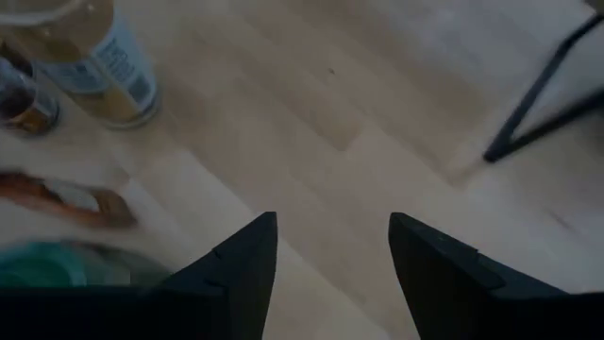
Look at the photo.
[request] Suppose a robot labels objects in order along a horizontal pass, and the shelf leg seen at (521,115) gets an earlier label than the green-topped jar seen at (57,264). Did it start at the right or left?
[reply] right
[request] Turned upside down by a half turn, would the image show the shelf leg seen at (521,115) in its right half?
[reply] no
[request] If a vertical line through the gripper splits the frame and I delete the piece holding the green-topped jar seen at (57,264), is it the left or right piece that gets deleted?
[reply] left
